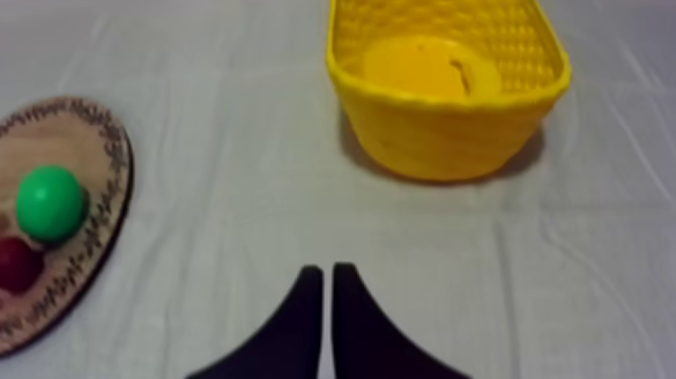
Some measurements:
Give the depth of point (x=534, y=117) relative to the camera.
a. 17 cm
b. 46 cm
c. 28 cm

c.

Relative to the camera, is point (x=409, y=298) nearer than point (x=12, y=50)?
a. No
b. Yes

b.

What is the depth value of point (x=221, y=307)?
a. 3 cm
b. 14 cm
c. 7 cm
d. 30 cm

d.

